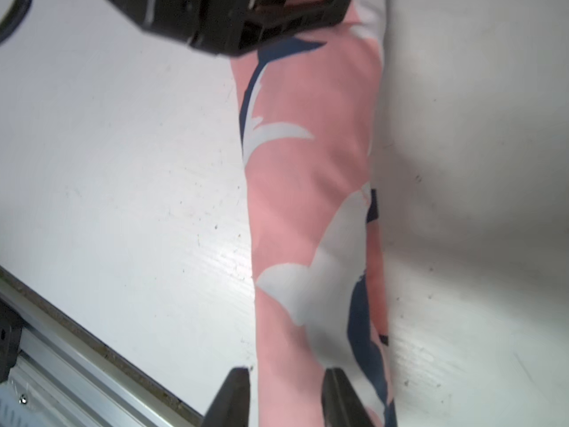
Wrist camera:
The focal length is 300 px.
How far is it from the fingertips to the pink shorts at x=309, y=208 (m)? 0.060
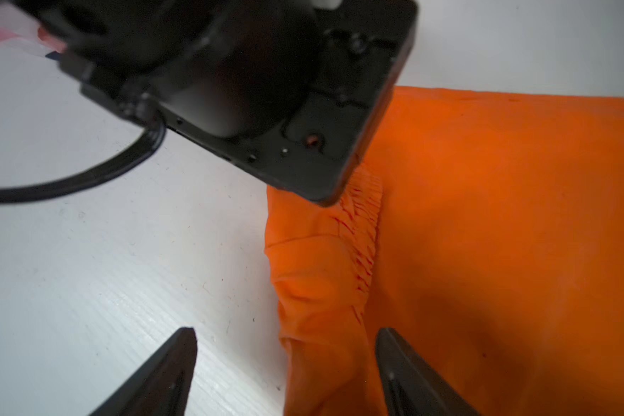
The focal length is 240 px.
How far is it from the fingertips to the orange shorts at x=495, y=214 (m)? 0.194
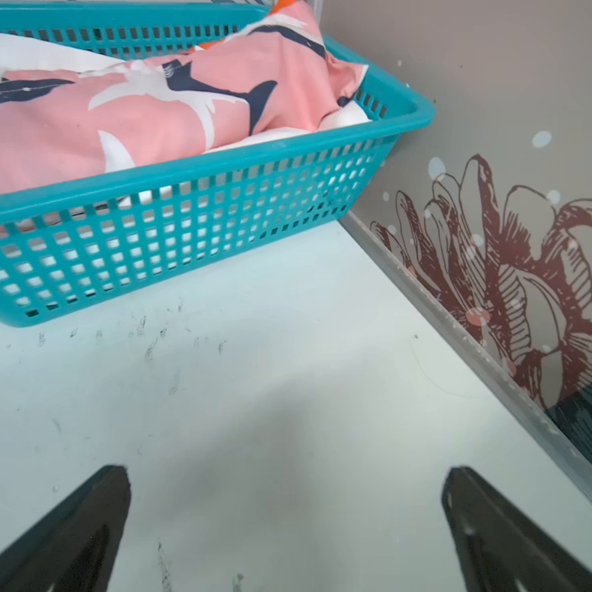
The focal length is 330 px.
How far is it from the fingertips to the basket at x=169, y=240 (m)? 0.173
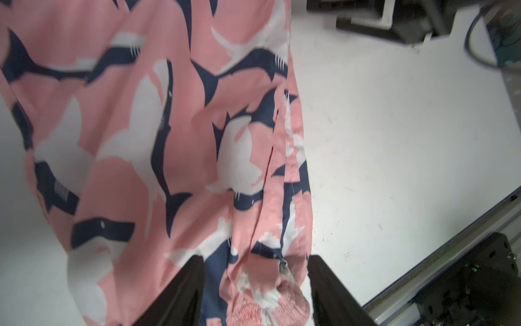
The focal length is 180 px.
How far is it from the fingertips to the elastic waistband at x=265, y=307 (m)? 0.099
